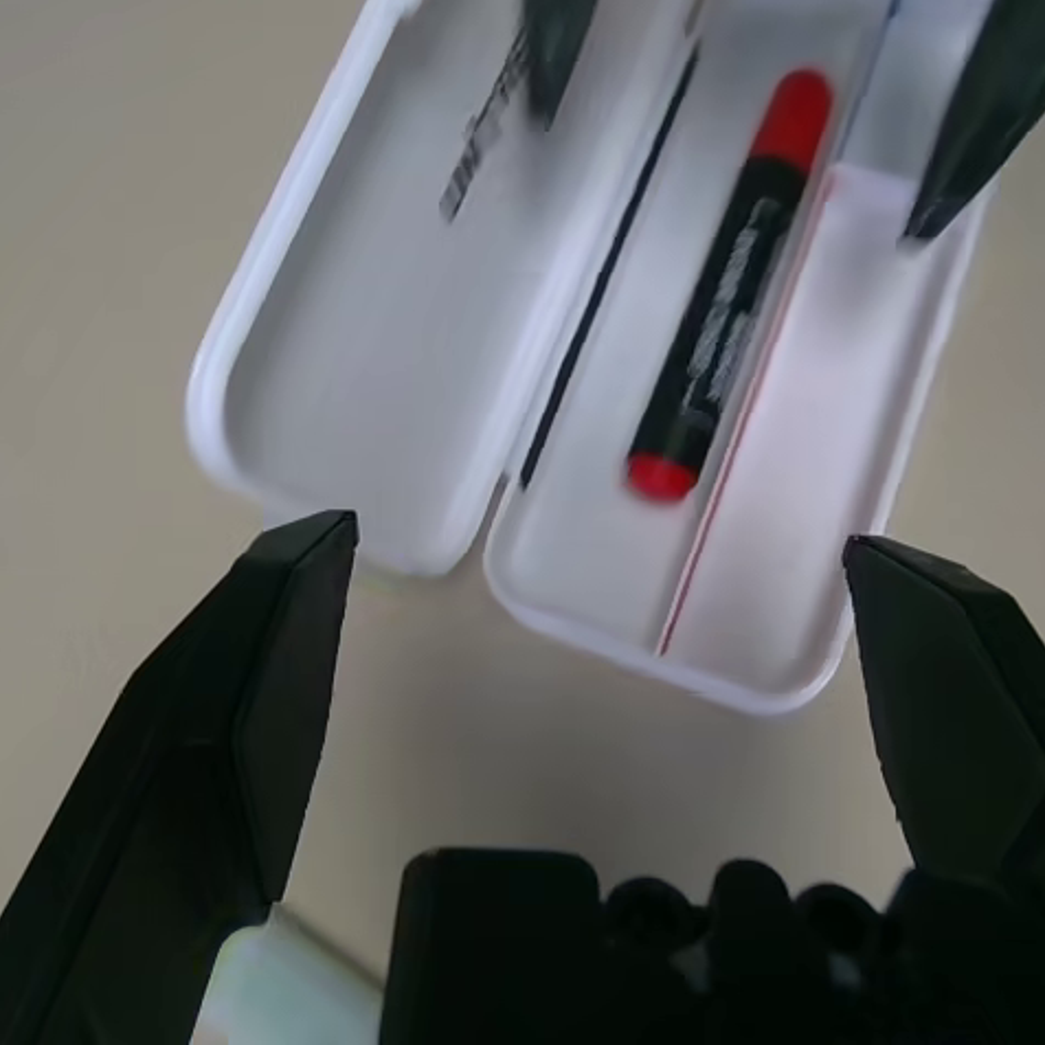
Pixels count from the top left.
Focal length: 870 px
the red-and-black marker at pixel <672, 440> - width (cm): 1.5
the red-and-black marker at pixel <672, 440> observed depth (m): 0.207
